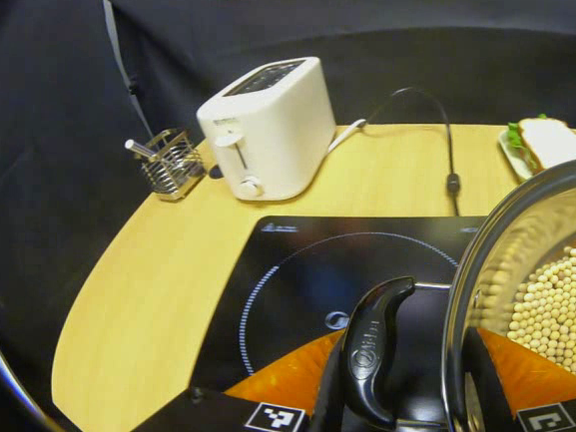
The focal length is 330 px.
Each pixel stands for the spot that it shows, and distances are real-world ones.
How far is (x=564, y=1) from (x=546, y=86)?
7.72 inches

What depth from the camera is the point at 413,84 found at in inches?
19.29

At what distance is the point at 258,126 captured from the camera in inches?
13.96

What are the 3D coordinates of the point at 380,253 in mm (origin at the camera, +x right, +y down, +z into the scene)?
(76, 36, 256)

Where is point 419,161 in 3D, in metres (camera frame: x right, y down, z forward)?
(0.185, -0.090, 0.419)

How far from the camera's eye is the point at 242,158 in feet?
1.287

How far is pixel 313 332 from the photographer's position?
0.221m

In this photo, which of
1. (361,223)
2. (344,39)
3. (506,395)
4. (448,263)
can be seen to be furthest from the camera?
(344,39)

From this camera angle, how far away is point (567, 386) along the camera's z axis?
5.7 centimetres

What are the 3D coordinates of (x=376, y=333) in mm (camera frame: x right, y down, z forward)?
(31, 54, 116)

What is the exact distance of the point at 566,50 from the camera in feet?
1.038

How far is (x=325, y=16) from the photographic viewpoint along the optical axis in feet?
1.517

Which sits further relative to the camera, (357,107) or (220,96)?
(357,107)

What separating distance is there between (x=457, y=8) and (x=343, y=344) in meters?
0.559

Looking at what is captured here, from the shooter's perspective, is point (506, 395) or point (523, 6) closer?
point (506, 395)

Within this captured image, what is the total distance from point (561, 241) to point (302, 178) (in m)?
0.326

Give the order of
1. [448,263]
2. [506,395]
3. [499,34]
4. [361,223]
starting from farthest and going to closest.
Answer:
[499,34] → [361,223] → [448,263] → [506,395]

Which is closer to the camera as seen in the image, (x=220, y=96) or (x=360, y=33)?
(x=220, y=96)

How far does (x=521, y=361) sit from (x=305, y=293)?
0.182 metres

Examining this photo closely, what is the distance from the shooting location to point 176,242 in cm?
43.0

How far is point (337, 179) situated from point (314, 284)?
22.7 cm

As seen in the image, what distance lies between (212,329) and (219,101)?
292 millimetres

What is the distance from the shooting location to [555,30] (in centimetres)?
30.3
